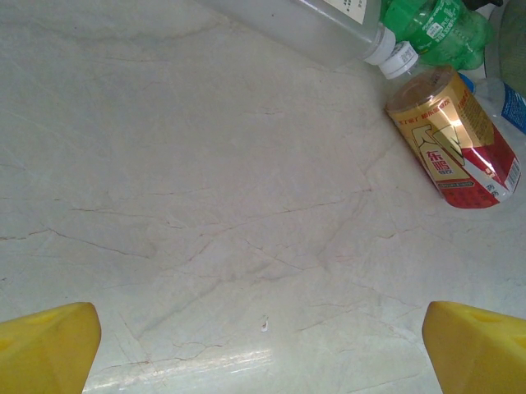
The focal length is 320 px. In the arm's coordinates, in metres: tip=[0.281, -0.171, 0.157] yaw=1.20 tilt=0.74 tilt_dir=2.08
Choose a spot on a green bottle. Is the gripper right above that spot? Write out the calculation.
Green bottle: pixel (448, 33)
Going straight down, the gripper lands at: (153, 269)
Offset right in the picture ≈ 0.241 m
Offset up in the picture ≈ 0.202 m
Picture right, in the arm's axes = (cos(yaw), sin(yaw)) = (cos(1.20), sin(1.20)) = (0.362, 0.932)
Picture up, in the arm's axes = (-sin(yaw), cos(yaw)) = (-0.932, 0.362)
Move = offset right × picture right + offset up × picture up = 0.241 × (0.362, 0.932) + 0.202 × (-0.932, 0.362) = (-0.101, 0.298) m
New position = tip + move = (0.281, -0.171) + (-0.101, 0.298) = (0.180, 0.127) m
Distance to move = √((-0.101)² + 0.298²) = 0.315 m
Lined up (within 0.02 m)? 0.315 ≥ 0.02, so no
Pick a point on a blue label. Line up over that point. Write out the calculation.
Blue label: pixel (514, 110)
Going straight down, the gripper lands at: (153, 269)
Offset right in the picture ≈ 0.357 m
Offset up in the picture ≈ 0.150 m
Picture right, in the arm's axes = (cos(yaw), sin(yaw)) = (cos(1.20), sin(1.20)) = (0.362, 0.932)
Picture up, in the arm's axes = (-sin(yaw), cos(yaw)) = (-0.932, 0.362)
Move = offset right × picture right + offset up × picture up = 0.357 × (0.362, 0.932) + 0.150 × (-0.932, 0.362) = (-0.011, 0.387) m
New position = tip + move = (0.281, -0.171) + (-0.011, 0.387) = (0.270, 0.216) m
Distance to move = √((-0.011)² + 0.387²) = 0.387 m
Lined up before moving (within 0.02 m)? 0.387 ≥ 0.02, so no
